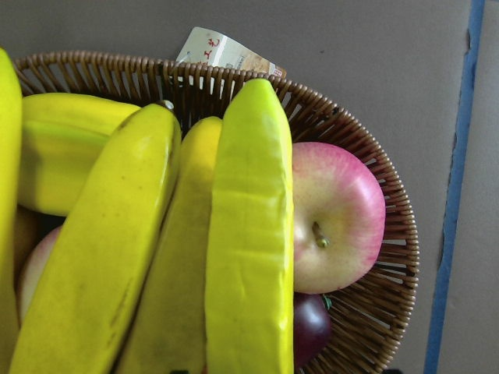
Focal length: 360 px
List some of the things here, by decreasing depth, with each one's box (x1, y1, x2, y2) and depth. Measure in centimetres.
1. paper tag: [176, 26, 286, 78]; 24.5 cm
2. brown wicker basket: [15, 51, 419, 374]; 23.2 cm
3. dark purple fruit: [293, 292, 331, 369]; 20.2 cm
4. yellow banana: [18, 93, 139, 216]; 17.7 cm
5. pink apple: [292, 142, 386, 294]; 17.4 cm
6. pink apple: [16, 226, 61, 323]; 17.3 cm
7. yellow banana: [0, 48, 22, 372]; 15.7 cm
8. yellow banana: [9, 104, 181, 374]; 15.3 cm
9. yellow banana: [205, 79, 293, 374]; 12.5 cm

